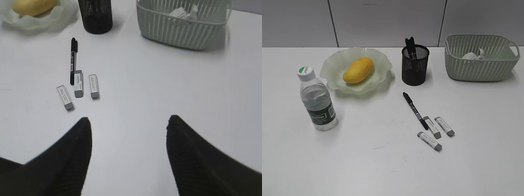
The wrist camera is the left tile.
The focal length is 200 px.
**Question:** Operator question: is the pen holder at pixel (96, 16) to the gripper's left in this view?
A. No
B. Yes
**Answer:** B

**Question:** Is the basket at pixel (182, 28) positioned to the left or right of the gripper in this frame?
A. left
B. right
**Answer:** B

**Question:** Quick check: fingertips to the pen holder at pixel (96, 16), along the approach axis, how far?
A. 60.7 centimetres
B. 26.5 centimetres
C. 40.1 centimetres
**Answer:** C

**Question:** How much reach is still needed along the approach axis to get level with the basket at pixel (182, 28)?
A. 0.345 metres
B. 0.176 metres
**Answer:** A

